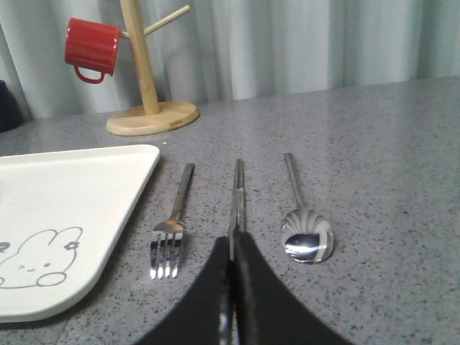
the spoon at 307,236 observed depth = 9.9 in
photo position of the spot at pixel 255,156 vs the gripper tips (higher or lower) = higher
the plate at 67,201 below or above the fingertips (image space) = above
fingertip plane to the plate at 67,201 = 8.6 in
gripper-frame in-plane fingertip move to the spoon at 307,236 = 2.1 in right, 2.6 in down
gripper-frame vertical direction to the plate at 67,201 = down
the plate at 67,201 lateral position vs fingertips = 6.4 in left
